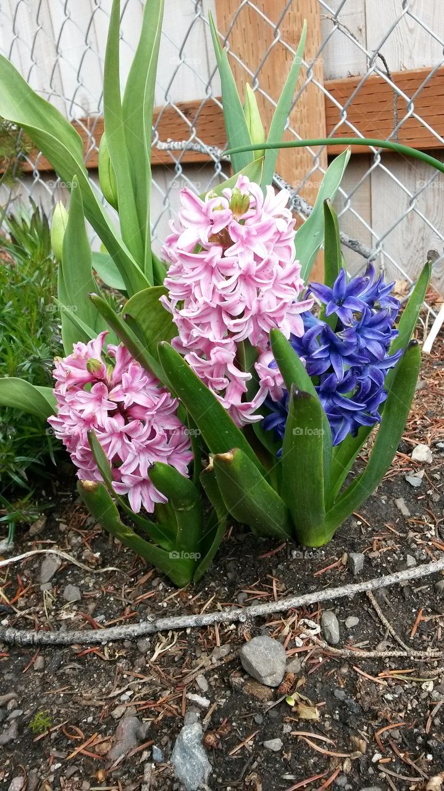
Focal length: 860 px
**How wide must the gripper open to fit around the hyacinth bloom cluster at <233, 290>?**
~7.7 centimetres

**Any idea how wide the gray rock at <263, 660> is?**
~3.3 centimetres

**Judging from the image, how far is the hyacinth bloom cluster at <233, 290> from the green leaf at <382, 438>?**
~15.1 centimetres

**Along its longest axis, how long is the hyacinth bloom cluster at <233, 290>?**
~14.1 centimetres

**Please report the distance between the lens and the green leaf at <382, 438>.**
~56.1 centimetres

